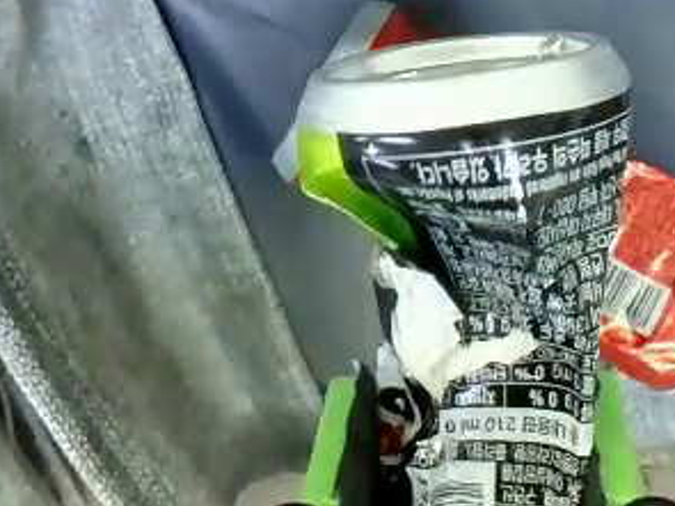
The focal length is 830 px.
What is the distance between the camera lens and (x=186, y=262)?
24.2cm

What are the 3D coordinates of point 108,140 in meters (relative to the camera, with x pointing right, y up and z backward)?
(-0.063, 0.030, -0.219)

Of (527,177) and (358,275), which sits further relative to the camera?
(358,275)

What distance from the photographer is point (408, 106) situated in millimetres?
117

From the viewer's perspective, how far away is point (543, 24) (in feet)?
0.680

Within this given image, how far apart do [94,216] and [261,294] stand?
0.194ft

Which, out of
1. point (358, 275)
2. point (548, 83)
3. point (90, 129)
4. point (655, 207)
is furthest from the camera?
point (358, 275)

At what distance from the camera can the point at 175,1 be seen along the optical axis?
207mm

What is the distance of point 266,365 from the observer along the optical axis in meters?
0.263

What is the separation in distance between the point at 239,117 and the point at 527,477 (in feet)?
0.452

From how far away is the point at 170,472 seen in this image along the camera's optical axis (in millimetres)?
223

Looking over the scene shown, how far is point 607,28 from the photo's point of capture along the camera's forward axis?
0.677 ft

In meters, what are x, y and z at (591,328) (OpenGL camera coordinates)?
(0.041, -0.013, -0.129)

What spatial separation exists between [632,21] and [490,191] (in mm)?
115

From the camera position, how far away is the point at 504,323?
127mm

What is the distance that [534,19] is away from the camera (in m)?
0.207

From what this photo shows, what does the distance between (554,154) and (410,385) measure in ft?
0.143

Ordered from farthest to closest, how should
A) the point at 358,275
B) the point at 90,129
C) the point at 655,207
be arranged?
the point at 358,275
the point at 90,129
the point at 655,207

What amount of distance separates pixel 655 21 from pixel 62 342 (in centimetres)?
17.4

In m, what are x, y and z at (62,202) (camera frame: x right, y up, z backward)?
(-0.072, 0.012, -0.207)

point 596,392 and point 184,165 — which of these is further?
point 184,165

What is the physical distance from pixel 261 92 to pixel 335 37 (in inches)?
1.01
